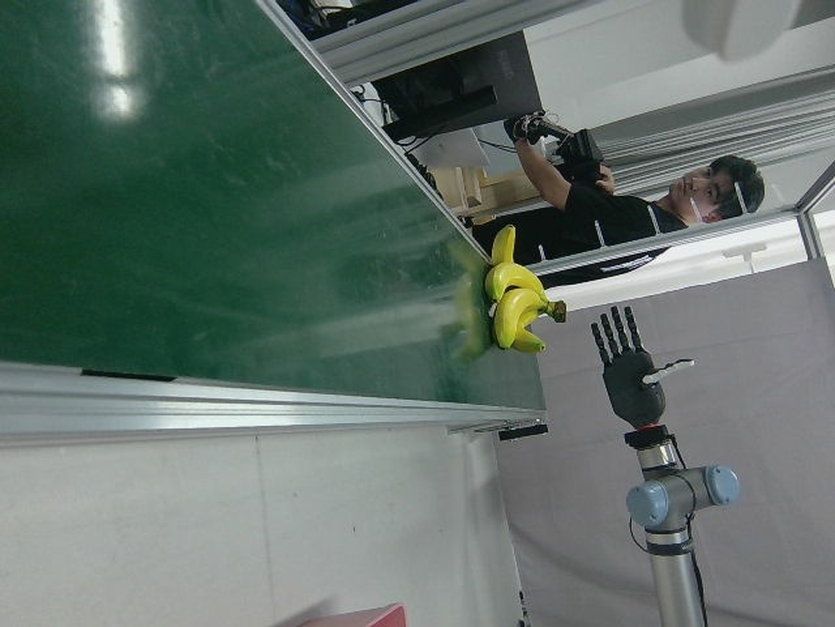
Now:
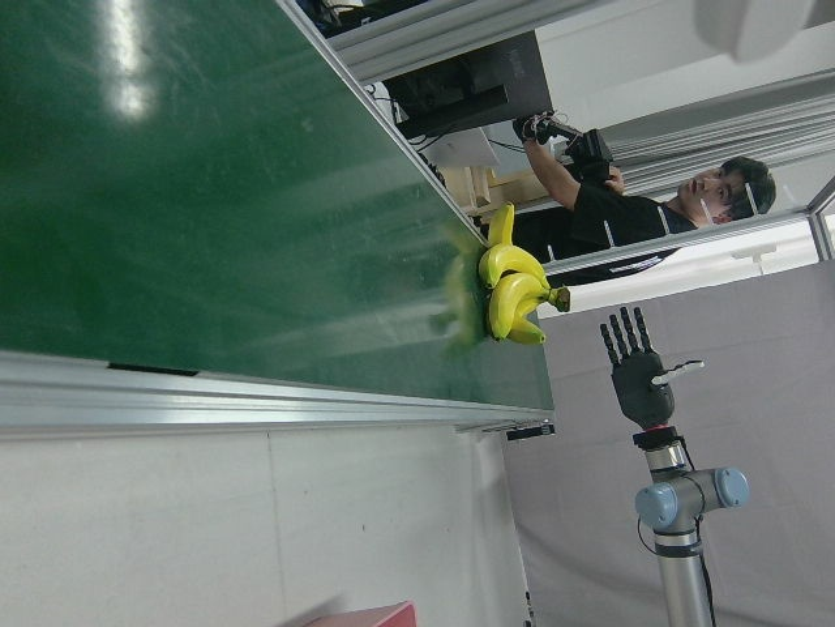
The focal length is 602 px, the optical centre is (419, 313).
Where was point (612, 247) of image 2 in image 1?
[602, 247]
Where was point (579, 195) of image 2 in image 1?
[570, 195]
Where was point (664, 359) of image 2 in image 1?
[655, 358]
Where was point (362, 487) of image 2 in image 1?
[352, 489]
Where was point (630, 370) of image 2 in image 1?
[621, 369]
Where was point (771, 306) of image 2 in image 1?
[761, 304]
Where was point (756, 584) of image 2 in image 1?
[747, 581]
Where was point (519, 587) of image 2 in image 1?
[513, 587]
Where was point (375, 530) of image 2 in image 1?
[365, 532]
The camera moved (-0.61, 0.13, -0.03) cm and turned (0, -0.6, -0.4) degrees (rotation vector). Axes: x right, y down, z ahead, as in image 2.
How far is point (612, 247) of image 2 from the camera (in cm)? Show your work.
Same point in image 1: (602, 247)
Lens distortion: small
Without the rotation = (602, 247) rotated by (0, 0.6, 0.4) degrees = (609, 248)
Parallax in x = 609 - 612 = -3 px, too small to triangulate
Estimated depth ≈ 176.8 cm
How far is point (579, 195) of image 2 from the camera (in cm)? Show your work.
Same point in image 1: (570, 195)
Lens distortion: small
Without the rotation = (570, 195) rotated by (0, 0.6, 0.4) degrees = (578, 196)
Parallax in x = 578 - 579 = -1 px, too small to triangulate
Estimated depth ≈ 186.6 cm
